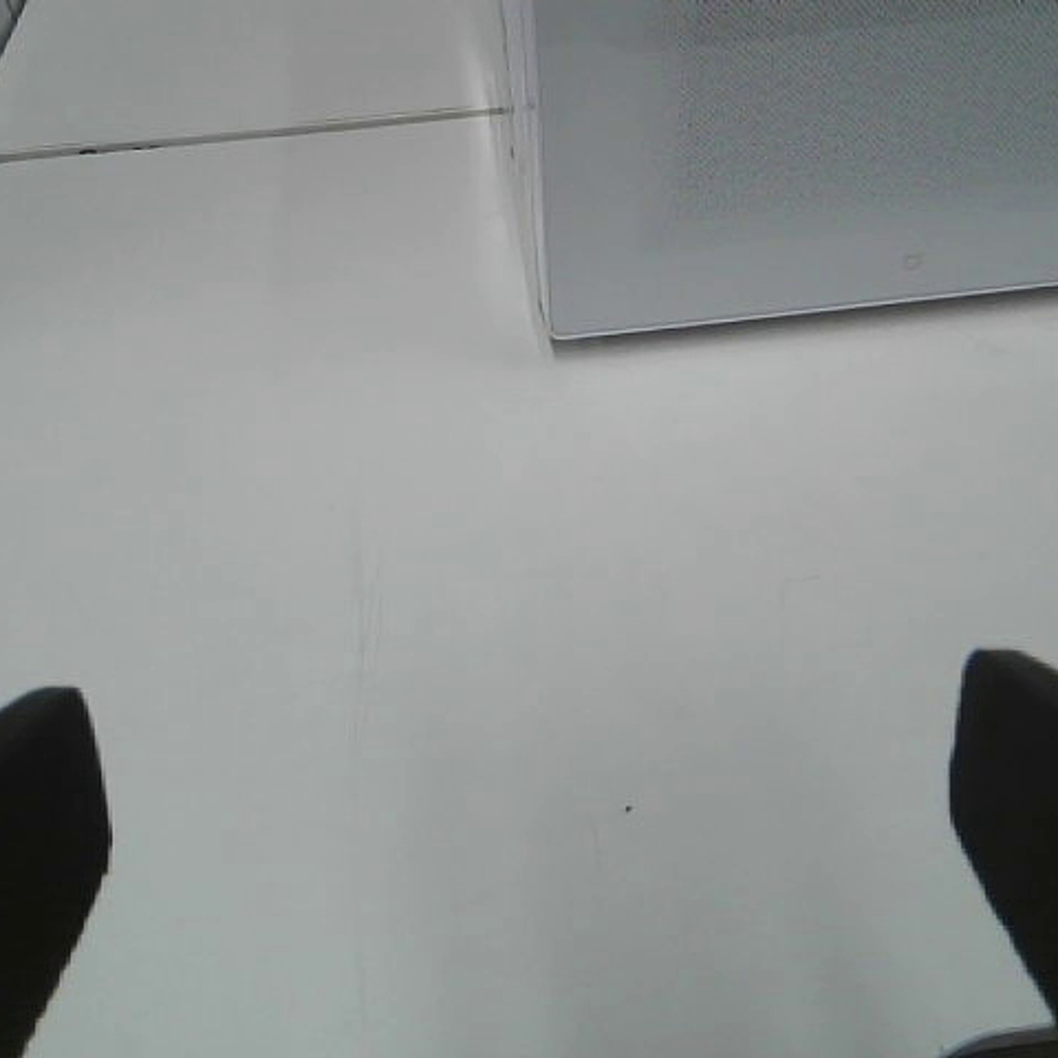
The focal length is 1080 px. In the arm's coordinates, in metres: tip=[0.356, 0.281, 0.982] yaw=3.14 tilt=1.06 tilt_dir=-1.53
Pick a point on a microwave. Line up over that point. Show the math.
Microwave: pixel (730, 159)
Where the gripper would land: below the image
Offset right in the image ~ 0.074 m
Offset up in the image ~ 0.344 m
Image right, in the arm's axes = (cos(yaw), sin(yaw)) = (cos(3.14), sin(3.14)) = (-1.000, 0.002)
Image up, in the arm's axes = (-sin(yaw), cos(yaw)) = (-0.002, -1.000)
Move = offset right * image right + offset up * image up = 0.074 * (-1.000, 0.002) + 0.344 * (-0.002, -1.000) = (-0.075, -0.344) m
Goal = tip + move = (0.356, 0.281) + (-0.075, -0.344) = (0.281, -0.063) m
Length of the move = sqrt((-0.075)**2 + (-0.344)**2) = 0.352 m
Lined up already (within 0.02 m)? 0.352 >= 0.02, so no
